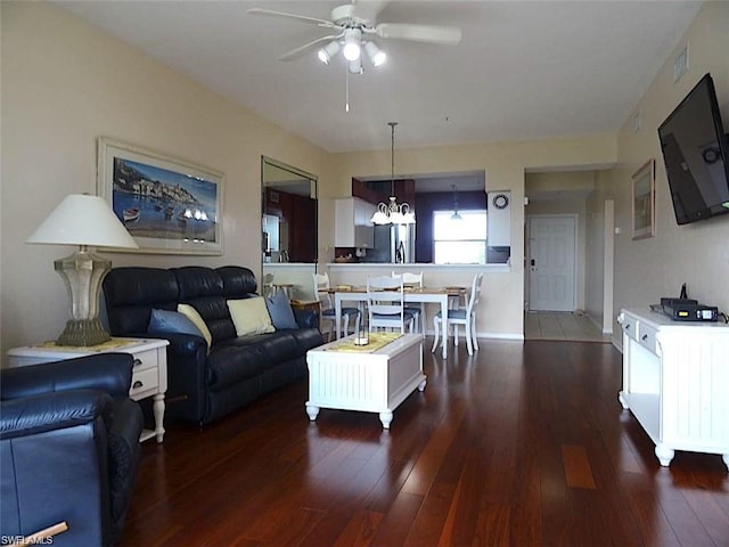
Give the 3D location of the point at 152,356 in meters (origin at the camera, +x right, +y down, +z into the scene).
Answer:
(-1.18, 0.46, 2.74)

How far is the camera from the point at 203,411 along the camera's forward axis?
304cm

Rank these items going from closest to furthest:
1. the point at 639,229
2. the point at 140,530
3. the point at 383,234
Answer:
the point at 140,530, the point at 639,229, the point at 383,234

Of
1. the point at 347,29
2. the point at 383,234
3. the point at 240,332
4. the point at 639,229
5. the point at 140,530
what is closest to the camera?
the point at 140,530

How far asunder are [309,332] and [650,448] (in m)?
2.64

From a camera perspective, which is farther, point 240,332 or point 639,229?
point 639,229

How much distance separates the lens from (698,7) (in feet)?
10.1

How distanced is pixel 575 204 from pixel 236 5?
8.51 meters

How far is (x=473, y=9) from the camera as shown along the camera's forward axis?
3.14 metres

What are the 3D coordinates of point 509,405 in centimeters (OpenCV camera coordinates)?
(105, 95, 355)

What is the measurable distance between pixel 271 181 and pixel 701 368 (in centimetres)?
454

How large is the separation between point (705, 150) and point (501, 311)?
167 inches

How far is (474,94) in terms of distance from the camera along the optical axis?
476 cm

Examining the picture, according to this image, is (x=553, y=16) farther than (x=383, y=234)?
No

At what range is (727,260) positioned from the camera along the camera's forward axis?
272cm

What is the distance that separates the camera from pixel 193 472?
7.91 ft

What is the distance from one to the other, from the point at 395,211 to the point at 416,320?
1.51 metres

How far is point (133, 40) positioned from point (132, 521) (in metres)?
3.23

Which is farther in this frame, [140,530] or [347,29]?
[347,29]

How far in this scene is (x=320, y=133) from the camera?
6.27 m

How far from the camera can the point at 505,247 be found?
725 centimetres

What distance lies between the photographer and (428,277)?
714 cm

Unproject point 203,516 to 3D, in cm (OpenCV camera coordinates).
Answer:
(-65, 98, 199)
